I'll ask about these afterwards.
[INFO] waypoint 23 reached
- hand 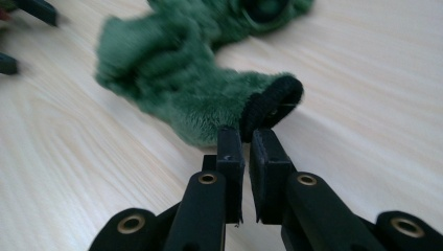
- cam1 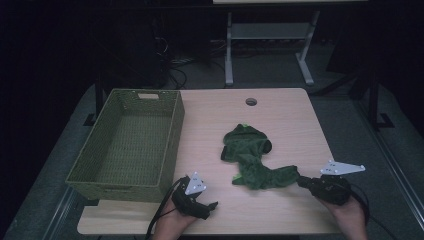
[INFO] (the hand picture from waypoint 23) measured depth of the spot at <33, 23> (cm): 29.0
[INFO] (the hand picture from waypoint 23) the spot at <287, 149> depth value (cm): 15.8
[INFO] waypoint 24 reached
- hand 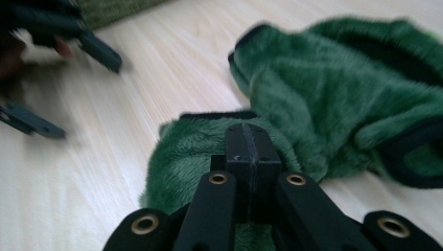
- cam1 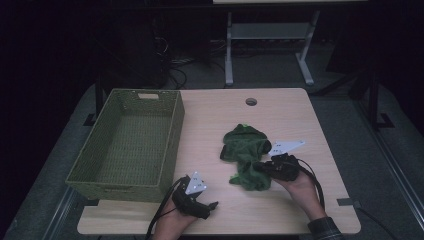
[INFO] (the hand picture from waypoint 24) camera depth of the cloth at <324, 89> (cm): 14.0
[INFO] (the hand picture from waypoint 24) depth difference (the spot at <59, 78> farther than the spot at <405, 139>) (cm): 12.4
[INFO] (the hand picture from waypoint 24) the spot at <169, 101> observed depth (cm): 20.7
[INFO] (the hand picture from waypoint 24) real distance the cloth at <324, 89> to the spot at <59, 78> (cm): 25.8
